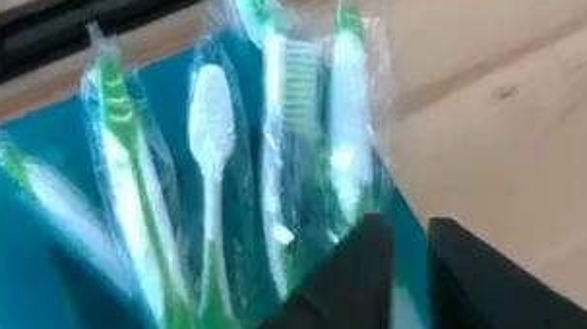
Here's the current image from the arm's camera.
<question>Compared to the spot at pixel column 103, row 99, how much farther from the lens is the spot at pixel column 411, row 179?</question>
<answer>Roughly 3.1 in.</answer>
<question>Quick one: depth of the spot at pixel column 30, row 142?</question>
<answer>7.8 in.</answer>
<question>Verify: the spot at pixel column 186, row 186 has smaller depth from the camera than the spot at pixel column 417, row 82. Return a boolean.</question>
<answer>true</answer>
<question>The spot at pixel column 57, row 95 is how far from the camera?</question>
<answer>Its depth is about 10.9 in.</answer>
